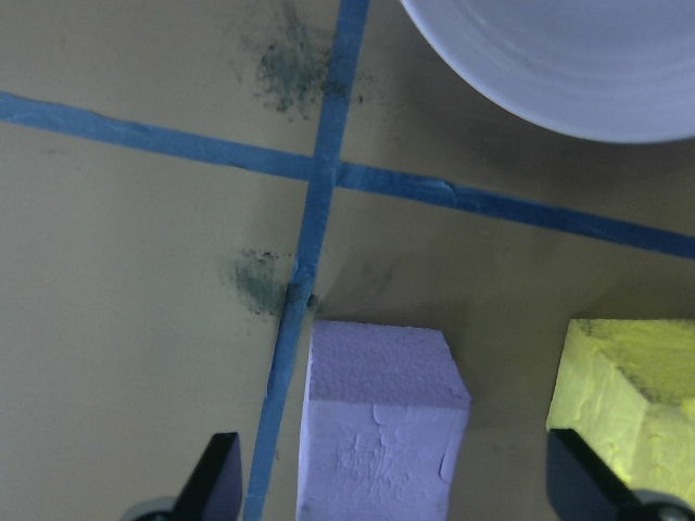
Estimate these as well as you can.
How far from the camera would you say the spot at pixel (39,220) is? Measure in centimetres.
about 20.3 cm
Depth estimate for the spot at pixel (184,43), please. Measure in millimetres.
about 181 mm
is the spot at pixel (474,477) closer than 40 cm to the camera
yes
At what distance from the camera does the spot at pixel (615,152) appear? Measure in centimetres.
about 20.1 cm
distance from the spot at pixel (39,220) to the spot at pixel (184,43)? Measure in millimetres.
about 94 mm
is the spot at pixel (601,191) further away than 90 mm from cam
yes
